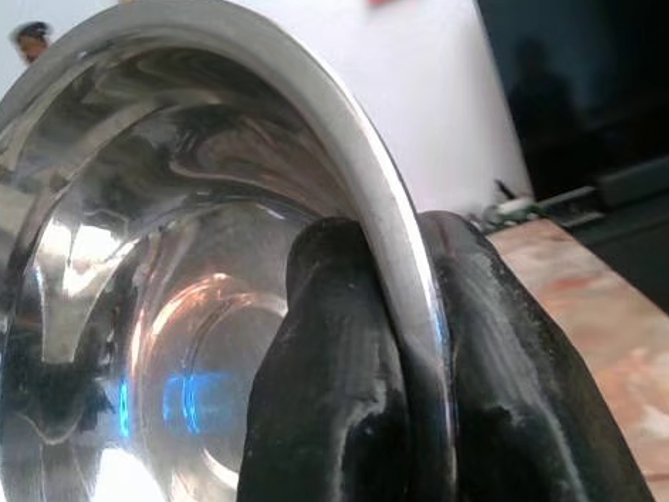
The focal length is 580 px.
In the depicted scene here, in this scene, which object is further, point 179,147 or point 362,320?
point 179,147

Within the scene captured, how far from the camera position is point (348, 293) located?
6.3 cm

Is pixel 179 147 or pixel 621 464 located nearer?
pixel 621 464

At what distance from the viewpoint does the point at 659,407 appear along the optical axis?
15.61 inches

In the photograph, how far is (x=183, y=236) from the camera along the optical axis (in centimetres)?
14.5

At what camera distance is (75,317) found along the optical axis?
0.151m

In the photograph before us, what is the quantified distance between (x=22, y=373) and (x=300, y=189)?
0.306ft

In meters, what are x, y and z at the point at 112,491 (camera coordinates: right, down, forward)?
(-0.058, 0.063, 0.147)

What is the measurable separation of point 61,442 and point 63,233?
2.19 inches

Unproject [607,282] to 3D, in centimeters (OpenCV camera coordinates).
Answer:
(31.4, 3.6, 64.9)

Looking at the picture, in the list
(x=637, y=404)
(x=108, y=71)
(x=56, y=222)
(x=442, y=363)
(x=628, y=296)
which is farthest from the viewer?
(x=628, y=296)

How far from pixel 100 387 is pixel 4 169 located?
0.060m

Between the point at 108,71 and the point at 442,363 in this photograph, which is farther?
the point at 108,71

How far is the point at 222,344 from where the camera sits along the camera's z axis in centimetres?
14.1

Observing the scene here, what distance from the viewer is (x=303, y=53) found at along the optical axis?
75mm

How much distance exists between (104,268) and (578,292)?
608 millimetres

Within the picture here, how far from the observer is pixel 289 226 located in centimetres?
12.9

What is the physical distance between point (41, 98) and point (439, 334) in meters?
0.101

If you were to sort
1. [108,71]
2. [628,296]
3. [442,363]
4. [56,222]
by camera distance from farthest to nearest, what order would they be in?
[628,296] > [56,222] > [108,71] > [442,363]

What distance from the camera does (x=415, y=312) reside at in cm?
6.1

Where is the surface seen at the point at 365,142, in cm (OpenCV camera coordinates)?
(0.4, -1.3, 6.9)

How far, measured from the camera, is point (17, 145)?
130 millimetres
